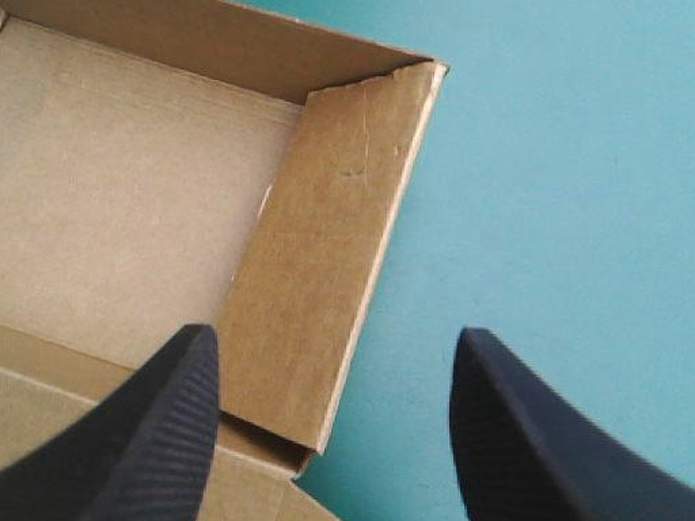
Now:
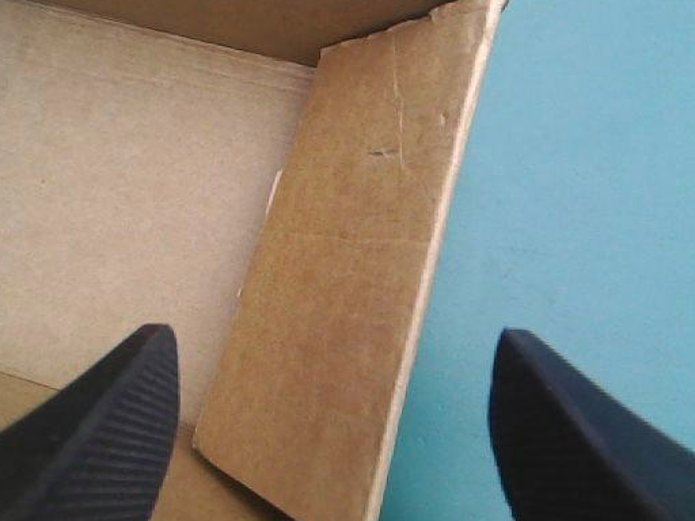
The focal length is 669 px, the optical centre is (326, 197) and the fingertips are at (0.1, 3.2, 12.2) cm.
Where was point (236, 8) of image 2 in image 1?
[242, 56]
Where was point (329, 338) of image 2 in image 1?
[303, 306]
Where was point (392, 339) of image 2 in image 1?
[350, 304]
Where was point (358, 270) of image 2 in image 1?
[328, 257]
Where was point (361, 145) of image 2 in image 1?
[336, 168]
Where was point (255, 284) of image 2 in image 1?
[247, 271]
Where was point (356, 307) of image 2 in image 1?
[325, 283]
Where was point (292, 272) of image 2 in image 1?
[277, 261]
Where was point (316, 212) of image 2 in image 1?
[298, 216]
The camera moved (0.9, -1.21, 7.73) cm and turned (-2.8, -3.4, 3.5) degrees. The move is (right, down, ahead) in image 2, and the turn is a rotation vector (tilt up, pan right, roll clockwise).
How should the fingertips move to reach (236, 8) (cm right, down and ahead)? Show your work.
In image 1: (242, 56)
Lens distortion: small
Corrected for the turn = (242, 56) rotated by (2.8, 3.4, -3.5) degrees = (272, 27)
Disparity in x = 272 - 236 = 36 px
Pixels from centre = 272 - 326 = -54 px
Depth = (focal length · move right - pixels from centre · move ahead) / disparity = (669 · 0.9 - (-54) · 7.73) / 36 = (602.1 - (-417.42)) / 36 = 1019.52 / 36 = 28.3 cm
Right of the camera = (x - centre x) · depth / focal length = (236 - 326) · 28.3 / 669 = -3.8 cm
Down from the camera = (y - centre y) · depth / focal length = (8 - 197) · 28.3 / 669 = -8.0 cm
Offset = (right, down, depth) - fingertips = (-3.8, -8.0, 28.3) - (0.1, 3.2, 12.2) = (-3.9, -11.2, 16.1) cm
Between the fingers? no
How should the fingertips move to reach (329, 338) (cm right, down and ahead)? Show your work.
In image 1: (303, 306)
Lens distortion: small
Corrected for the turn = (303, 306) rotated by (2.8, 3.4, -3.5) degrees = (348, 273)
Disparity in y = 273 - 338 = -65 px
Pixels from centre = 273 - 197 = 76 px
Depth = (focal length · move down - pixels from centre · move ahead) / disparity = (669 · (-1.21) - 76 · 7.73) / (-65) = (-809.49 - 587.48) / (-65) = -1396.97 / (-65) = 21.5 cm
Right of the camera = (x - centre x) · depth / focal length = (329 - 326) · 21.5 / 669 = 0.1 cm
Down from the camera = (y - centre y) · depth / focal length = (338 - 197) · 21.5 / 669 = 4.5 cm
Offset = (right, down, depth) - fingertips = (0.1, 4.5, 21.5) - (0.1, 3.2, 12.2) = (0.0, 1.3, 9.3) cm
Between the fingers? no
